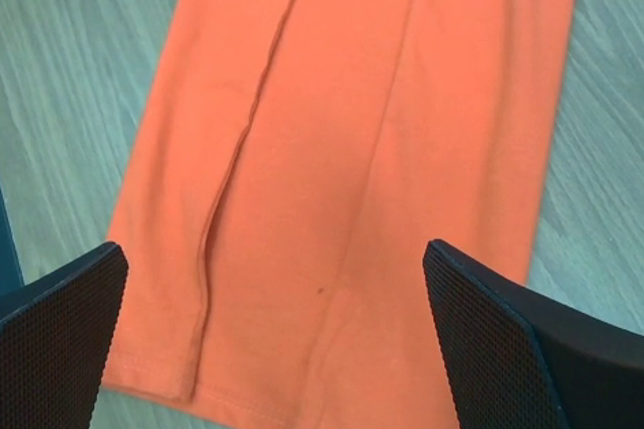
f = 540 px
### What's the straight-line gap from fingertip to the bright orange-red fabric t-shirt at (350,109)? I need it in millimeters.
199 millimeters

